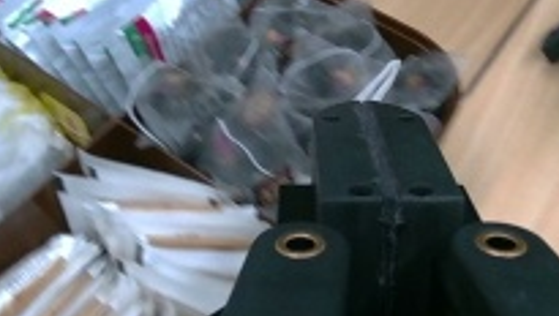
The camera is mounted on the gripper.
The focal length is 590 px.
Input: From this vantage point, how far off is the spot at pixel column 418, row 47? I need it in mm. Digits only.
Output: 296
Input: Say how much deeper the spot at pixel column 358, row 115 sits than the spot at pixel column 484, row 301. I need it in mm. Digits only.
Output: 70
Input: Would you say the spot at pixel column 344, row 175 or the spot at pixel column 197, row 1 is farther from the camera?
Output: spot at pixel column 197, row 1
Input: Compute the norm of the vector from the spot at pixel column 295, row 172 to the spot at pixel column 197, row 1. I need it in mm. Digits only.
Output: 112
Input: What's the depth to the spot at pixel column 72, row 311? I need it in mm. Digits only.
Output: 225
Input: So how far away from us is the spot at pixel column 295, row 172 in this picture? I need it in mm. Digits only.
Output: 250
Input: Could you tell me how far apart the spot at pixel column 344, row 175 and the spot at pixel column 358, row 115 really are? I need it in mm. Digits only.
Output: 43
